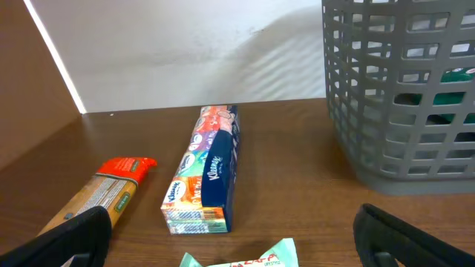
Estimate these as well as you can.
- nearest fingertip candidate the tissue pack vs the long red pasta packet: The tissue pack
